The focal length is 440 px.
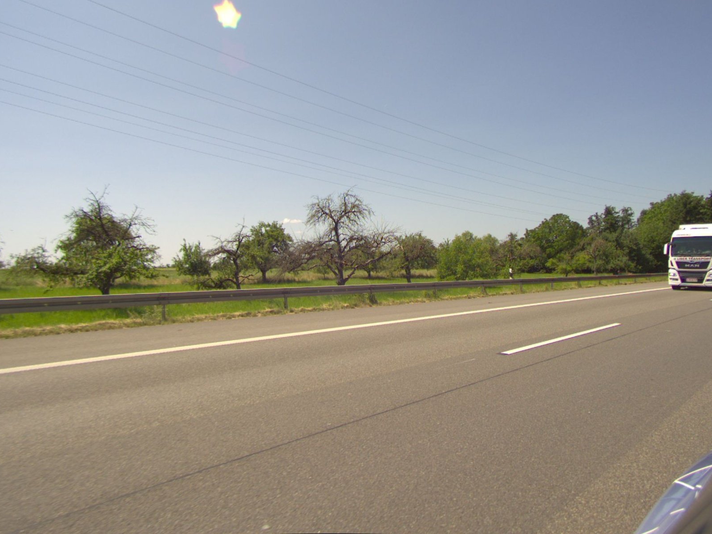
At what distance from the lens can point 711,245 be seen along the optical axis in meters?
28.5

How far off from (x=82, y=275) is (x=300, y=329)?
18123 millimetres

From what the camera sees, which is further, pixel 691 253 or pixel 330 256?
pixel 330 256

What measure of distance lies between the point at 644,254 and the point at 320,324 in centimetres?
8918

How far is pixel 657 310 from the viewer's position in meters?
14.3

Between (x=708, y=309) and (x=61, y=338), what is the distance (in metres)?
18.5

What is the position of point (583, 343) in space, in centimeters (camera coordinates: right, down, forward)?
(416, 135, 837)

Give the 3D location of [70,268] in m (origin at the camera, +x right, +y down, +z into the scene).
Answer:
(-16.80, 0.06, 25.18)

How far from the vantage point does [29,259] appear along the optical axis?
24085mm

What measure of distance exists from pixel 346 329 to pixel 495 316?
487cm

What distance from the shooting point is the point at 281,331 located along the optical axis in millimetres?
9654

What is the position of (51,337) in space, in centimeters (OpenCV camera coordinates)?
(-617, 139, 866)

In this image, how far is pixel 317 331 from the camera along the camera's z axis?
9.58 m

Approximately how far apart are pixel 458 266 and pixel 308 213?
19.5 m

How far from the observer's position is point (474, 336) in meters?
9.19

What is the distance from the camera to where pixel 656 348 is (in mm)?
7963

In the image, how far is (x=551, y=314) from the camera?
13049 mm

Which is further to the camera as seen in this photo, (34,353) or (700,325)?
(700,325)

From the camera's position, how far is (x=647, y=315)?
13099 millimetres

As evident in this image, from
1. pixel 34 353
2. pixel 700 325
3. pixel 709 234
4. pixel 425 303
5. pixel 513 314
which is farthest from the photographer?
pixel 709 234

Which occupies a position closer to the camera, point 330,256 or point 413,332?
point 413,332

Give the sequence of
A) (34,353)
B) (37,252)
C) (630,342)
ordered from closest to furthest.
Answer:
1. (34,353)
2. (630,342)
3. (37,252)

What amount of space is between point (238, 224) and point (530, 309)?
75.2 feet
